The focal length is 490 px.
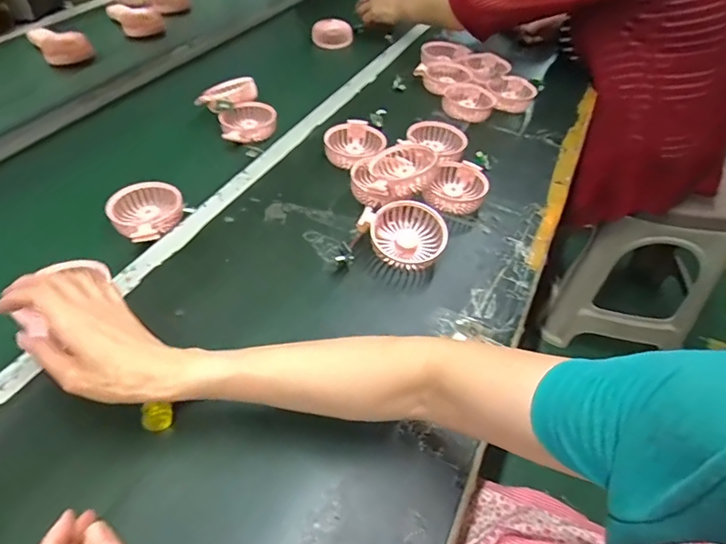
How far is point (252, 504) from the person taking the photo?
0.39 meters

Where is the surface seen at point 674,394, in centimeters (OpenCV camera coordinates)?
(14.9, 5.9, 23.4)

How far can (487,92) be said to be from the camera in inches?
34.56

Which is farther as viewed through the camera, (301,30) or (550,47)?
(301,30)

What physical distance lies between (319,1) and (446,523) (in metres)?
1.19

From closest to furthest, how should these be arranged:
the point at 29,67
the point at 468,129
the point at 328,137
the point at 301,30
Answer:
the point at 328,137 < the point at 468,129 < the point at 29,67 < the point at 301,30

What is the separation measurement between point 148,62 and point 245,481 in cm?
89.2

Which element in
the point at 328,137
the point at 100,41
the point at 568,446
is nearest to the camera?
the point at 568,446

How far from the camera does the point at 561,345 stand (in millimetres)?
1374

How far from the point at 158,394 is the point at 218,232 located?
10.48 inches

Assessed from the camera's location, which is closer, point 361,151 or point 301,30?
point 361,151

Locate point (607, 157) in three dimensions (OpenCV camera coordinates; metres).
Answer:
(0.537, -0.252, 1.073)

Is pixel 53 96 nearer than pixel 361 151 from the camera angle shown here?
No

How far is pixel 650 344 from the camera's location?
1302mm

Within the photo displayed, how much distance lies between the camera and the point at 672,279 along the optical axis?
1451mm

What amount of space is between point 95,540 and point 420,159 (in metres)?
0.56

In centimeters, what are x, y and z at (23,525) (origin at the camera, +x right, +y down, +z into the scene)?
(-26.2, 19.5, 37.7)

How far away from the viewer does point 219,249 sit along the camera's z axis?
0.58 m

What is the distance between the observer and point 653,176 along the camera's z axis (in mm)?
1104

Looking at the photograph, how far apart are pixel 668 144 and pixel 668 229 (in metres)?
0.21

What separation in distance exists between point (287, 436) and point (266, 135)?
0.53m

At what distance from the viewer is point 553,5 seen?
1008 millimetres

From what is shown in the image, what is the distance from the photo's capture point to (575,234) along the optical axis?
1.34 m
